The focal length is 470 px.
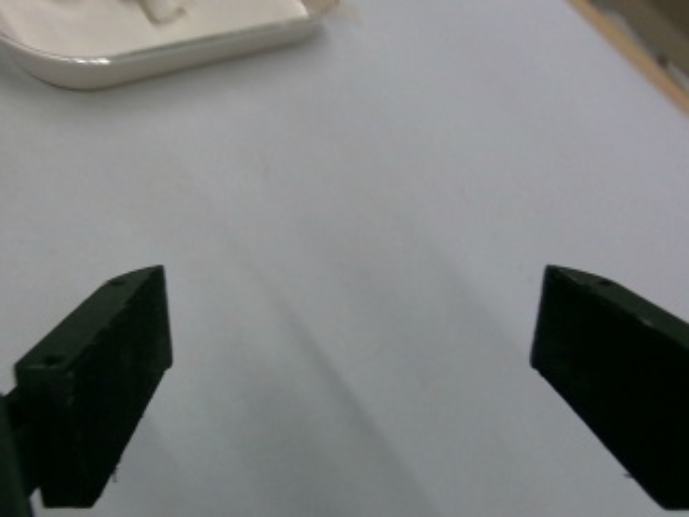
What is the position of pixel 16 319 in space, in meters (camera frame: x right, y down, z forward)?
(-0.087, 0.016, 0.116)

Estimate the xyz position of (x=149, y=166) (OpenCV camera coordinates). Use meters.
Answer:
(-0.067, -0.031, 0.155)

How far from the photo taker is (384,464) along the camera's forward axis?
13.9cm

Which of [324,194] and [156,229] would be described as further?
[324,194]

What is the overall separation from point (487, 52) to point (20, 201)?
25.7 centimetres

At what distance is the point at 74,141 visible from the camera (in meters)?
0.148

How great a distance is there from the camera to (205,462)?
0.119 meters

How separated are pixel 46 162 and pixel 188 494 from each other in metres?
0.108

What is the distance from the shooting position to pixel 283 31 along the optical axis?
19.1cm

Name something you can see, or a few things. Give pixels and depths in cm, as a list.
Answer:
- tray (164,59): 16.3 cm

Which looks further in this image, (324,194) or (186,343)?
(324,194)

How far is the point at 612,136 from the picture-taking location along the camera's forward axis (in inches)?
11.50

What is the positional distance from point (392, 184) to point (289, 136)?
0.154 ft

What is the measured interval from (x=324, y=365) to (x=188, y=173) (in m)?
0.081

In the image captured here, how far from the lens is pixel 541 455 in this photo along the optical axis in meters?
0.164

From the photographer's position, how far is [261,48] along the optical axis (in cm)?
19.7

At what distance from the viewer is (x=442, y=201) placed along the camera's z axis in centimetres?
20.5

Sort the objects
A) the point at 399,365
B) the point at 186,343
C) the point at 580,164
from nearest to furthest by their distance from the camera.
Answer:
the point at 186,343 < the point at 399,365 < the point at 580,164
